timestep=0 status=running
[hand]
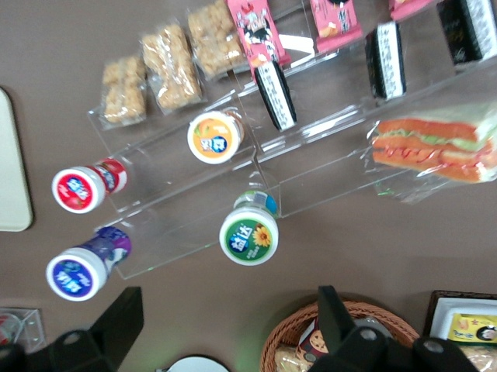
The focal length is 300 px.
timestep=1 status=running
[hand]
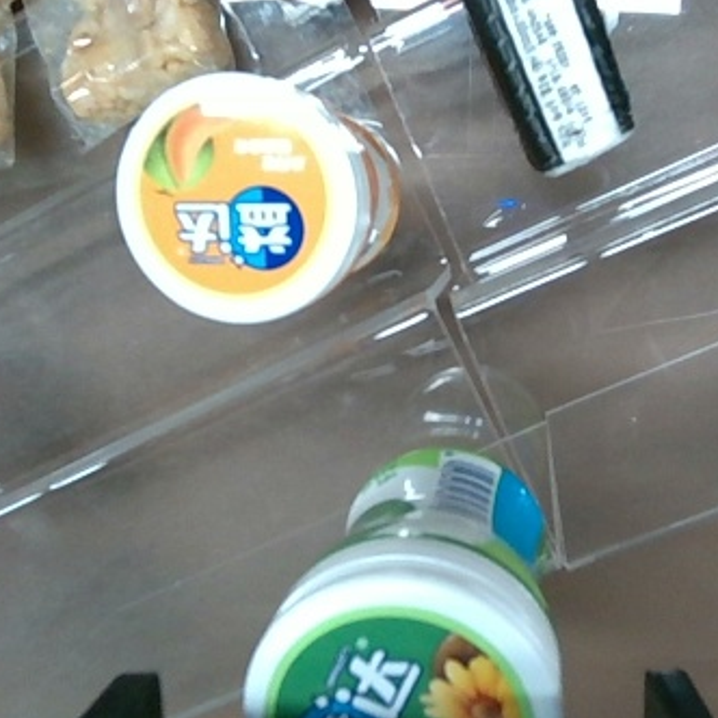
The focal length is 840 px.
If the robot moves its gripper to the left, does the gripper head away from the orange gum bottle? No.
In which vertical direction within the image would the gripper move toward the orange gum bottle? up
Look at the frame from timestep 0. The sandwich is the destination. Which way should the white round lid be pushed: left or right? right
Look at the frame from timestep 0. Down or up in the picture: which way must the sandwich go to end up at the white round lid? down
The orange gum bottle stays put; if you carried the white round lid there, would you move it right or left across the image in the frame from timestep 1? left
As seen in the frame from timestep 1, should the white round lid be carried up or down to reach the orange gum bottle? up
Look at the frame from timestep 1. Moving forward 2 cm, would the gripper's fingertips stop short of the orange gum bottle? Yes.
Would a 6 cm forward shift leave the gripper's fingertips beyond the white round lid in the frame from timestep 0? No.
